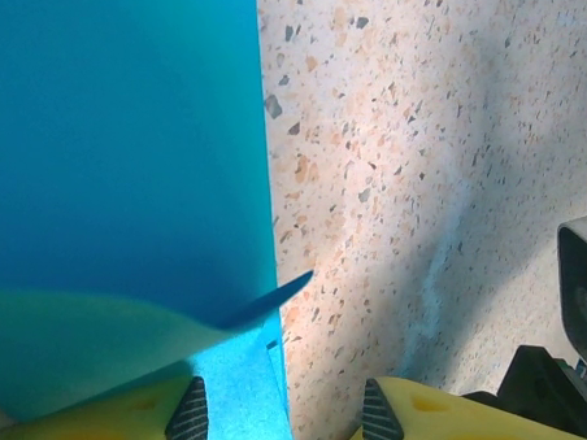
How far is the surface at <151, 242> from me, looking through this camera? Approx. 0.075 meters.
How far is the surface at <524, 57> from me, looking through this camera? Approx. 0.170 meters.
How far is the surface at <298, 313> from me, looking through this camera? Approx. 0.115 meters.
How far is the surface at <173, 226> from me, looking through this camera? Approx. 0.078 meters.
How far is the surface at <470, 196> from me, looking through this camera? Approx. 0.171 meters.
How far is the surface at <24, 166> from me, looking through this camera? Approx. 0.059 meters.
